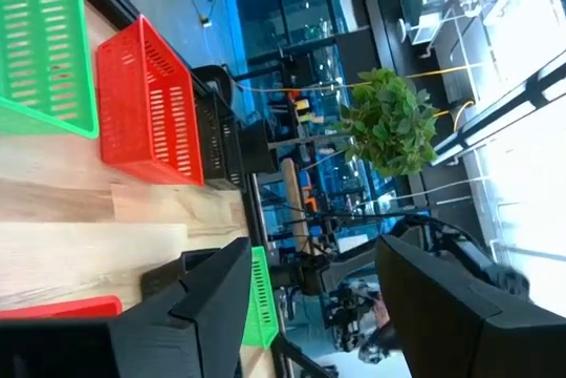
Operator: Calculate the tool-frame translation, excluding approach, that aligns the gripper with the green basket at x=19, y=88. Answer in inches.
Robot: left by 7.3in; up by 1.7in
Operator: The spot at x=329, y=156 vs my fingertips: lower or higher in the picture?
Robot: higher
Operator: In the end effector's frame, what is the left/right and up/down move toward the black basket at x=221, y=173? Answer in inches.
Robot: left by 4.1in; down by 3.8in
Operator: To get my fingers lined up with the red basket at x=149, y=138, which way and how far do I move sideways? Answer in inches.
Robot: left by 5.0in
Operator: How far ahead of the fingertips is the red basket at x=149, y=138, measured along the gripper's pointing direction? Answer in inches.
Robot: about 7.8in
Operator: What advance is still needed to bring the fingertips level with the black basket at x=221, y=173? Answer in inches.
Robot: about 15.9in
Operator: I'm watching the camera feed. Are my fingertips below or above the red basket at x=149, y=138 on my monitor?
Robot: below
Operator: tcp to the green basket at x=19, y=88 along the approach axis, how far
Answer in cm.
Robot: about 13.6cm
